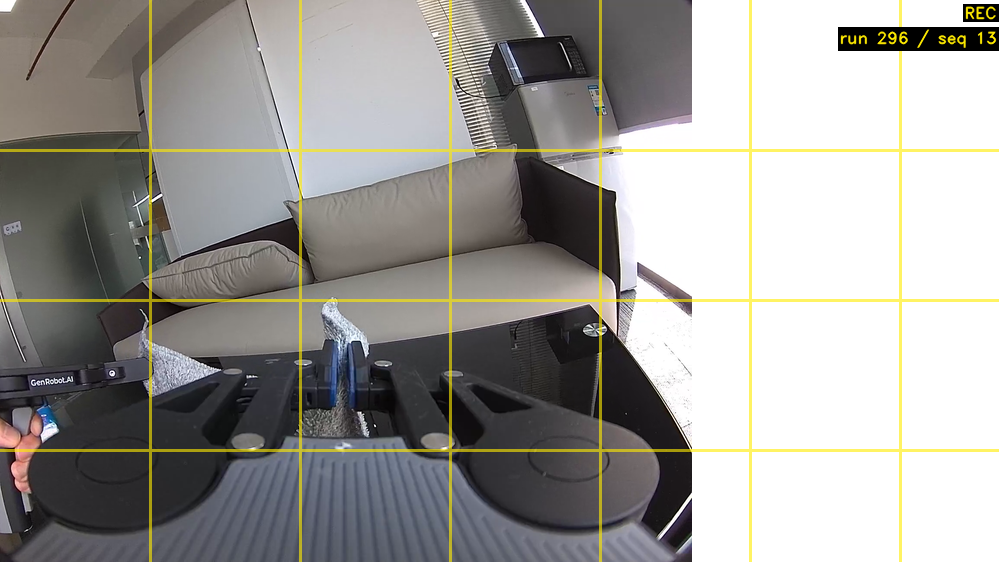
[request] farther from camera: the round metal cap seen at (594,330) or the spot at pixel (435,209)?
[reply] the spot at pixel (435,209)
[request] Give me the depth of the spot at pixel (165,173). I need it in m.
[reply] 2.07 m
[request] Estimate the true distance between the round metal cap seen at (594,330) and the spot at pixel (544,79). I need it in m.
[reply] 1.38 m
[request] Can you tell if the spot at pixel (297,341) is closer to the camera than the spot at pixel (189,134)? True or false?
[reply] true
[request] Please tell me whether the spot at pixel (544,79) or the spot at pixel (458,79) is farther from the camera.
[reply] the spot at pixel (458,79)
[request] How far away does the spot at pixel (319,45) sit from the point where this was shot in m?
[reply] 1.51 m
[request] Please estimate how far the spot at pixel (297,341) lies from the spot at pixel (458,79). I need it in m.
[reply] 1.82 m
